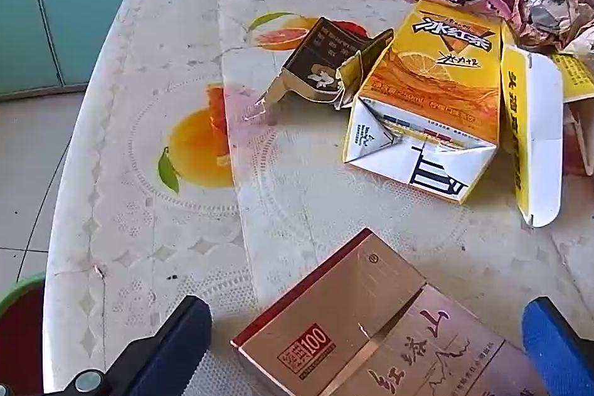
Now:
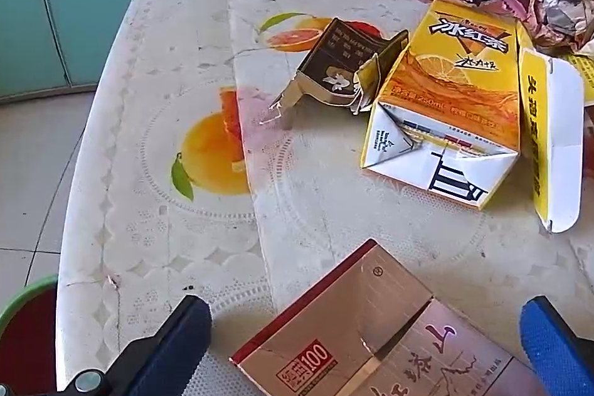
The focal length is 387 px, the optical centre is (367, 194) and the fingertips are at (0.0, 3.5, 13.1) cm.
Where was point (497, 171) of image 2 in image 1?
[477, 164]
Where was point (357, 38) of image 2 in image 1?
[343, 37]
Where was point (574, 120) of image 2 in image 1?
[554, 115]
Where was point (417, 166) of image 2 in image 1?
[397, 160]
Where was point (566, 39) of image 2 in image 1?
[550, 37]
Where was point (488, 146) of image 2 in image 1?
[468, 140]
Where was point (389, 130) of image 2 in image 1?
[370, 124]
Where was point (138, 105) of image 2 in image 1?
[128, 101]
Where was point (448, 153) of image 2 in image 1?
[428, 147]
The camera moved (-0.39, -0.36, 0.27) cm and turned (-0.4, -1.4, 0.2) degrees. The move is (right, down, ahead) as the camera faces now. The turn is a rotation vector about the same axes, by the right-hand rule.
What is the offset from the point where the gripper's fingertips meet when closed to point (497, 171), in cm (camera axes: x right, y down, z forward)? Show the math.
Same point in image 1: (477, 164)
Lens distortion: too large to triangulate
Estimated depth ≈ 13.7 cm
Right of the camera ≈ 4.8 cm
Down from the camera ≈ -0.9 cm
From the fingertips = (right, down, depth) - fingertips = (4.8, -0.9, 13.7) - (0.0, 3.5, 13.1) = (4.8, -4.4, 0.6) cm
Between the fingers? no
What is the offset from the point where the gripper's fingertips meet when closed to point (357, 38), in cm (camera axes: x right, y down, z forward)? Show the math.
Same point in image 1: (343, 37)
Lens distortion: small
Without the rotation = (343, 37) rotated by (0.4, 1.4, -0.2) degrees = (352, 34)
Shift in x = 352 - 357 = -5 px, too small to triangulate
Estimated depth ≈ 20.1 cm
Right of the camera ≈ -0.6 cm
Down from the camera ≈ -8.6 cm
From the fingertips = (right, down, depth) - fingertips = (-0.6, -8.6, 20.1) - (0.0, 3.5, 13.1) = (-0.6, -12.1, 7.0) cm
Between the fingers? no
